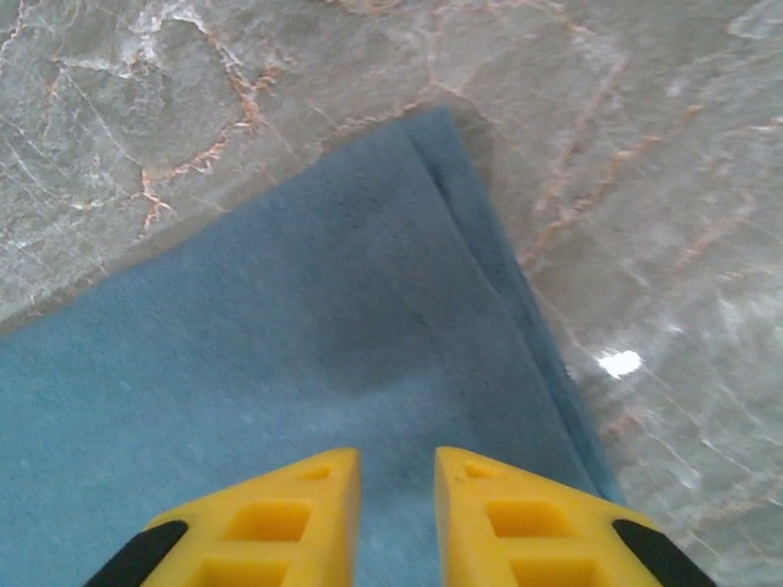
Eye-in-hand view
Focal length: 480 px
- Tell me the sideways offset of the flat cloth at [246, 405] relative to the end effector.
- Approximately 39 millimetres left.
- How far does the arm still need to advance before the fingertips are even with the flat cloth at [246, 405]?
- That'd be 28 millimetres.
